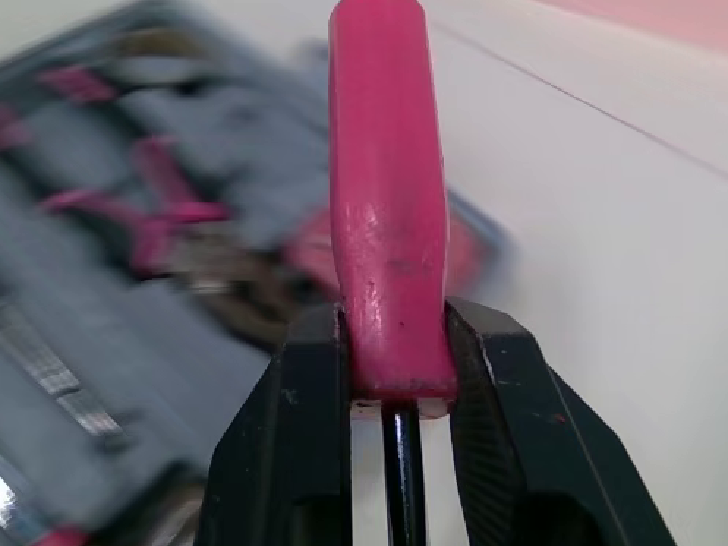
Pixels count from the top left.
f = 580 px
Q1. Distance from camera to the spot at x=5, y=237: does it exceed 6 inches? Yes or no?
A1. Yes

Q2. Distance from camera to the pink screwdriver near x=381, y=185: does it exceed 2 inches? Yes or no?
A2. Yes

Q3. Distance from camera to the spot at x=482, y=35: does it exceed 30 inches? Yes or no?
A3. No

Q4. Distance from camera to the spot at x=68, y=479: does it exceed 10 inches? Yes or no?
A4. No

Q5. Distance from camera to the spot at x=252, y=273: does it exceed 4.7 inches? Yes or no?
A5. Yes

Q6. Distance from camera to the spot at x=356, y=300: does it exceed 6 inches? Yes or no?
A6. No

